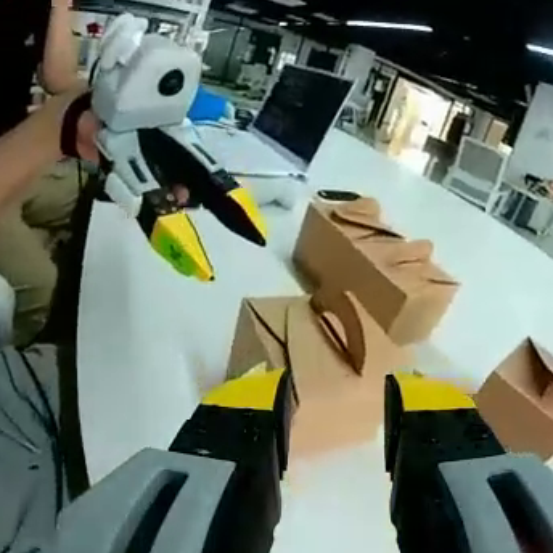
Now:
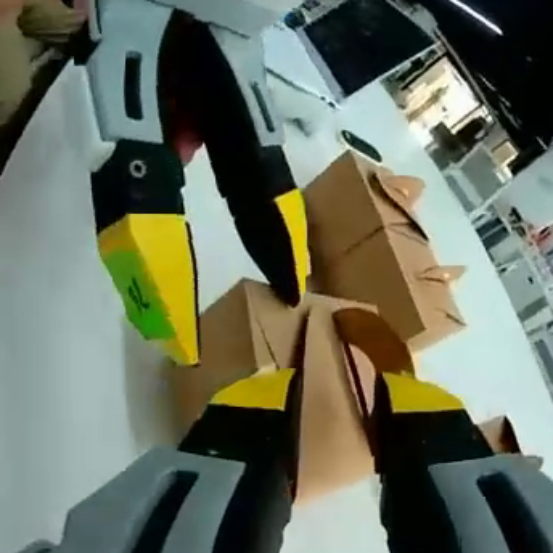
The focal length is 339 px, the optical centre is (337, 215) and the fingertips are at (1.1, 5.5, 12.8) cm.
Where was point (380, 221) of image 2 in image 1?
[349, 241]
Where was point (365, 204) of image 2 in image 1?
[336, 236]
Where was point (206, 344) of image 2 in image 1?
[237, 340]
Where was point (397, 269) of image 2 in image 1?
[372, 266]
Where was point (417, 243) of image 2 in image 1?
[389, 243]
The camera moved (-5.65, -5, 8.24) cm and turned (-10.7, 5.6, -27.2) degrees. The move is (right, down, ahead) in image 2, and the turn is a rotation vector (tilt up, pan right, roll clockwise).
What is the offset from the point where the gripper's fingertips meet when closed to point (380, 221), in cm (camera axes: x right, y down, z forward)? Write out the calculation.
In image 1: (349, 241)
Lens distortion: small
Without the rotation = (349, 241) rotated by (10.7, -5.6, 27.2) degrees = (319, 175)
Disparity in x = 319 - 380 = -61 px
Pixels from centre = 319 - 337 = -18 px
Depth = (focal length * move right - pixels from centre * move ahead) / disparity = (339 * (-5.65) - (-18) * 8.24) / (-61) = (-1915.35 - (-148.32)) / (-61) = -1767.03 / (-61) = 29.0 cm
Right of the camera = (x - centre x) * depth / focal length = (380 - 337) * 29.0 / 339 = 3.7 cm
Down from the camera = (y - centre y) * depth / focal length = (221 - 215) * 29.0 / 339 = 0.5 cm
From the fingertips = (right, down, depth) - fingertips = (3.7, 0.5, 29.0) - (1.1, 5.5, 12.8) = (2.6, -5.0, 16.2) cm
Between the fingers? no
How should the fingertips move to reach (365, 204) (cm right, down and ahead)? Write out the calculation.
In image 1: (336, 236)
Lens distortion: small
Without the rotation = (336, 236) rotated by (10.7, -5.6, 27.2) degrees = (309, 164)
Disparity in x = 309 - 365 = -56 px
Pixels from centre = 309 - 337 = -28 px
Depth = (focal length * move right - pixels from centre * move ahead) / disparity = (339 * (-5.65) - (-28) * 8.24) / (-56) = (-1915.35 - (-230.72)) / (-56) = -1684.63 / (-56) = 30.1 cm
Right of the camera = (x - centre x) * depth / focal length = (365 - 337) * 30.1 / 339 = 2.5 cm
Down from the camera = (y - centre y) * depth / focal length = (204 - 215) * 30.1 / 339 = -1.0 cm
From the fingertips = (right, down, depth) - fingertips = (2.5, -1.0, 30.1) - (1.1, 5.5, 12.8) = (1.4, -6.5, 17.3) cm
Between the fingers? no
